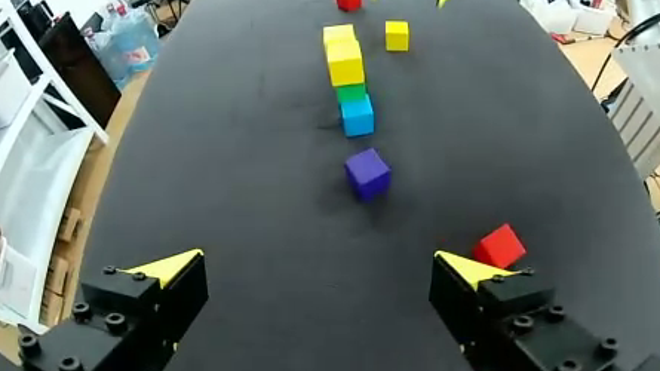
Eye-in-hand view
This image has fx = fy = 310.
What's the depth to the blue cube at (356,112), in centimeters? approx. 30.9 cm
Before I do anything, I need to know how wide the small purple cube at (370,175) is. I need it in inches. approx. 1.4 in
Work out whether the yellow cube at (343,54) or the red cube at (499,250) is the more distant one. the yellow cube
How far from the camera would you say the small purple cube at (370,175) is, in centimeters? approx. 26.4 cm
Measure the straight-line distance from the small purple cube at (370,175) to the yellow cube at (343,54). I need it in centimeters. approx. 11.2 cm
